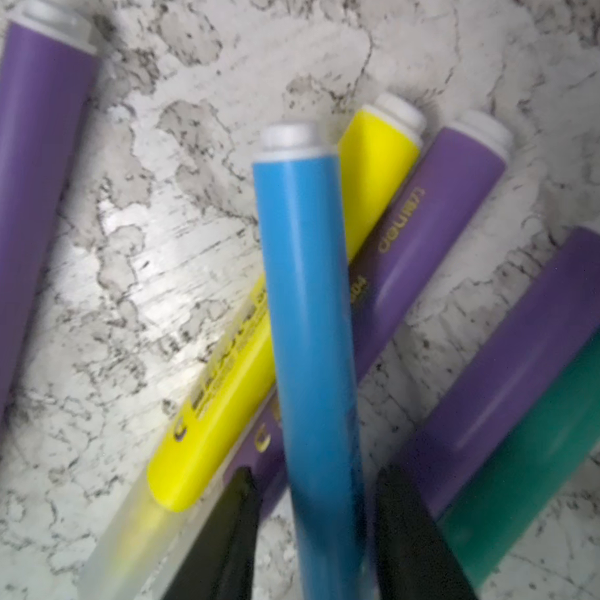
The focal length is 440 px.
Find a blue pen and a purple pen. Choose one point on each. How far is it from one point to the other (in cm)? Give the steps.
Blue pen: pixel (299, 258), depth ≈ 7.3 cm
Purple pen: pixel (49, 63), depth ≈ 8.5 cm
Difference in the image plane ≈ 5.9 cm
Depth difference = 8.5 - 7.3 = 1.2 cm
Total distance = √(difference in the image plane² + depth difference²) = √(5.9² + 1.2²) = 6.0 cm
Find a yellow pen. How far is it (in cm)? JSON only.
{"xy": [378, 148], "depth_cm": 8.6}
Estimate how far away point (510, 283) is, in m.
0.106
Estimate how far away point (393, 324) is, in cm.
9.5
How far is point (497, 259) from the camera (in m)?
0.105
